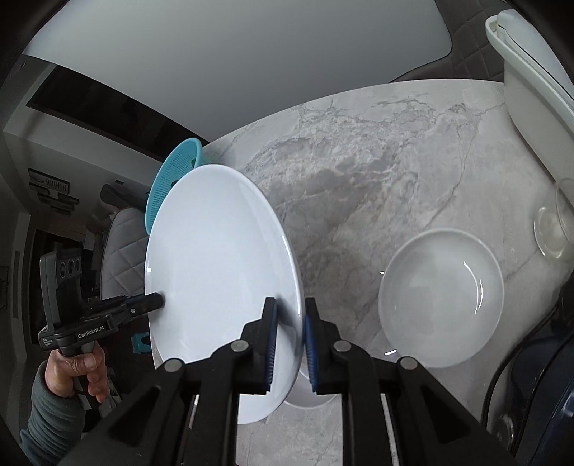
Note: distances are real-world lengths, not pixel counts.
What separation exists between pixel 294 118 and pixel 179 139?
10.055 feet

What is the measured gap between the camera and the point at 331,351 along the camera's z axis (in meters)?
0.07

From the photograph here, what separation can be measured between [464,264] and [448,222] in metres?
0.05

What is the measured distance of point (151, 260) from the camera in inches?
8.38

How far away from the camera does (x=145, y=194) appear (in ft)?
6.17

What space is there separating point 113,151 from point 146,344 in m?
2.09

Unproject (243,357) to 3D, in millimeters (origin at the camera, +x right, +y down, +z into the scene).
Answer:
(-17, 41, 74)

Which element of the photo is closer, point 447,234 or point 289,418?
point 447,234

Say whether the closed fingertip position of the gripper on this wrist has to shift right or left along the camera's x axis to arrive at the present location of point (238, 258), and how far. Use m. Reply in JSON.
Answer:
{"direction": "left", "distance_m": 0.036}

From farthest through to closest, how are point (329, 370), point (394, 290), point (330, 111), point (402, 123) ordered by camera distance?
point (330, 111)
point (402, 123)
point (394, 290)
point (329, 370)

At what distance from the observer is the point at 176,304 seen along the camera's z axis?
0.20 m

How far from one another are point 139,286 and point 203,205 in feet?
2.71

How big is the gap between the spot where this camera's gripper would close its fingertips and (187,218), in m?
0.12

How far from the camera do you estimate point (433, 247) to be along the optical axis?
210mm

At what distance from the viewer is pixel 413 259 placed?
22.1 cm

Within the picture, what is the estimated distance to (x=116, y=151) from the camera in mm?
1429

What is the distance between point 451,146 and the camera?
209 mm

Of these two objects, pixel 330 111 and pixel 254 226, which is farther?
pixel 330 111

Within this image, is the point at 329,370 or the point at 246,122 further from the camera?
the point at 246,122

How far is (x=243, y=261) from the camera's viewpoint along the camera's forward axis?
15.0cm

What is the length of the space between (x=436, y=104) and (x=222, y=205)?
0.34 meters

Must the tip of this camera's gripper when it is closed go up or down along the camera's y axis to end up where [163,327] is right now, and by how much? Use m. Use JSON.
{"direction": "down", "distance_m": 0.047}

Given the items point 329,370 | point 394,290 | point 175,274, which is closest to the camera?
point 329,370

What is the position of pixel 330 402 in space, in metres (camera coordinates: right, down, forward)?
(0.056, 0.203, 0.233)

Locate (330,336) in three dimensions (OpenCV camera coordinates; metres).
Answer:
(0.018, 0.037, 0.086)

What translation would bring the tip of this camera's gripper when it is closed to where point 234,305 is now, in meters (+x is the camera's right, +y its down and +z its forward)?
(-0.042, 0.008, 0.033)

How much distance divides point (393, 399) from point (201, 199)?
176 mm
